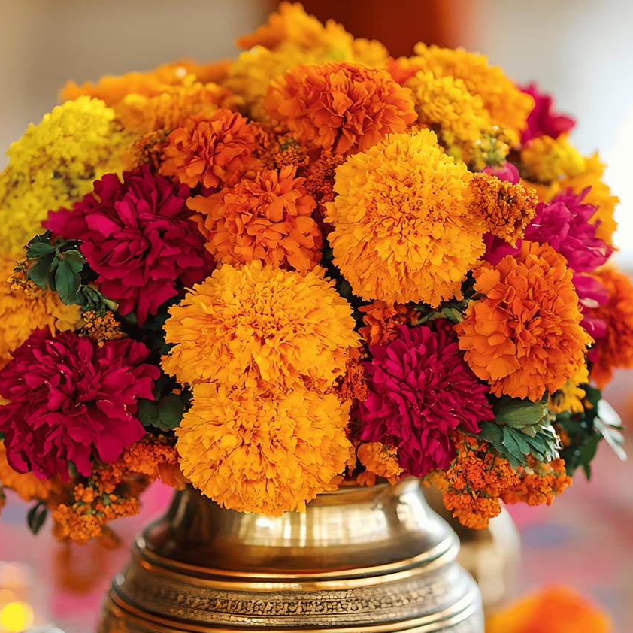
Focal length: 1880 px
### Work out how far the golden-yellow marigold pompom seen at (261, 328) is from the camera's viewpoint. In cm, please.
71.0cm

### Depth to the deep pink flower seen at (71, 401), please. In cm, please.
72.4cm

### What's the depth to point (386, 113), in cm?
73.9cm

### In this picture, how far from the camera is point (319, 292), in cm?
72.3cm

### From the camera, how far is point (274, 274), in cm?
72.0cm

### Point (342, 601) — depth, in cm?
77.1cm

